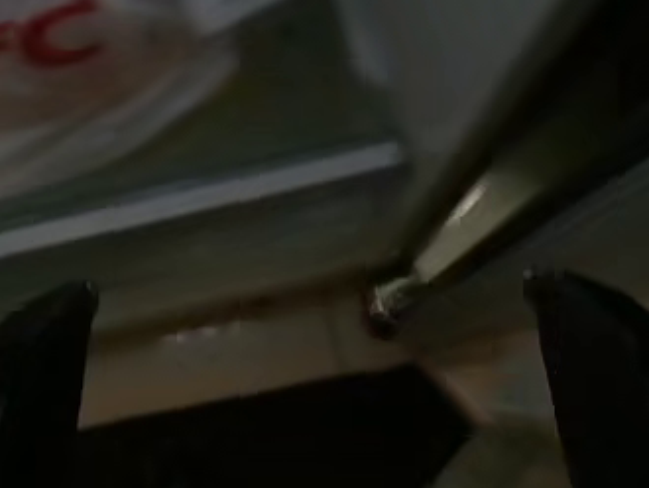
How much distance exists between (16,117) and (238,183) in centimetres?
11.1

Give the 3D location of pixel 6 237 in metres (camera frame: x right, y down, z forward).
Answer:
(-0.156, -0.002, 0.376)

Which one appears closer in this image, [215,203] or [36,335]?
[36,335]

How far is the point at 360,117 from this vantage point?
39.9cm

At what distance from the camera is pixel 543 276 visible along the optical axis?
11.7cm

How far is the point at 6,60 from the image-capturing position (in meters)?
0.312

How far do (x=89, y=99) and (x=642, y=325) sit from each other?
286mm

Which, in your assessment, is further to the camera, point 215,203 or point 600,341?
point 215,203

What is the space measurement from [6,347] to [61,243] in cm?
30.6

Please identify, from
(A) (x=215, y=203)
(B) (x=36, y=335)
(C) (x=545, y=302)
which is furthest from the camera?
(A) (x=215, y=203)

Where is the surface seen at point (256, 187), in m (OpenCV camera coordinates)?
(-0.034, -0.027, 0.387)

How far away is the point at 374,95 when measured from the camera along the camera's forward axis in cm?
39.9

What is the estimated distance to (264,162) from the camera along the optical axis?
15.41 inches

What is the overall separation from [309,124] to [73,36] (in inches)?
5.04

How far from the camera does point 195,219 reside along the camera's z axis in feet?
1.334

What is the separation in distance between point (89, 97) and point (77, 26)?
3.4 centimetres

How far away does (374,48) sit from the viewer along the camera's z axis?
391mm

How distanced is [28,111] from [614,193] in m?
0.237

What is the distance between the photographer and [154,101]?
349 millimetres

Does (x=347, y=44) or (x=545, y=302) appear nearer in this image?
(x=545, y=302)

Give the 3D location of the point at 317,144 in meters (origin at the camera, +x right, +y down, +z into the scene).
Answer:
(-0.004, -0.049, 0.395)

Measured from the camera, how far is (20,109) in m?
0.328

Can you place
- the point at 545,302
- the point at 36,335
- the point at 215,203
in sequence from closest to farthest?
the point at 36,335 < the point at 545,302 < the point at 215,203
